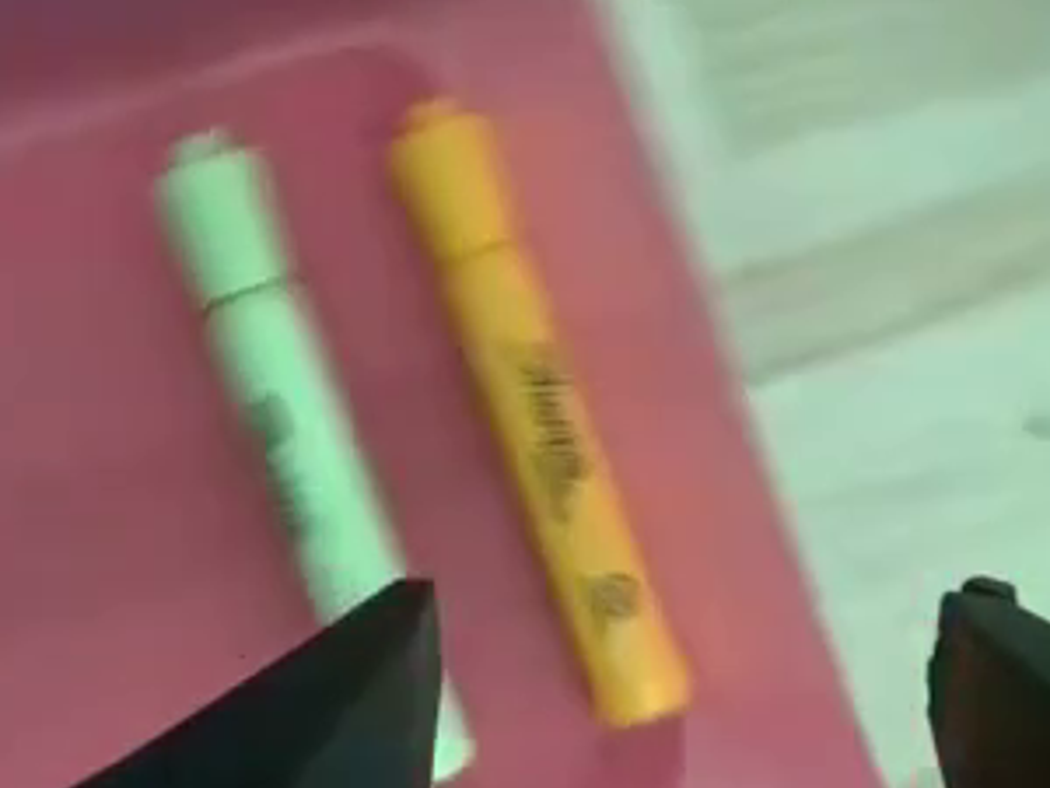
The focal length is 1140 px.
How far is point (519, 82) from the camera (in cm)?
22.0
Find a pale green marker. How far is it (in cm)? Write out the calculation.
Location: (295, 446)
Edge pixels: (232, 388), (324, 356)
Size in pixels = √((324 − 232)² + (388 − 356)²) = 97 px
Real size ≈ 1.7 cm
Depth = focal length × real size ÷ size in pixels = 1140 × 1.7 ÷ 97 = 20.0 cm
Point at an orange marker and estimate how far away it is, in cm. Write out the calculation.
Location: (537, 457)
Edge pixels: (423, 101), (650, 719)
Size in pixels = √((650 − 423)² + (719 − 101)²) = 658 px
Real size ≈ 12.3 cm
Depth = focal length × real size ÷ size in pixels = 1140 × 12.3 ÷ 658 = 21.3 cm
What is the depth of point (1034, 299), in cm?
25.0
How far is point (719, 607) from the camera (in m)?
0.230
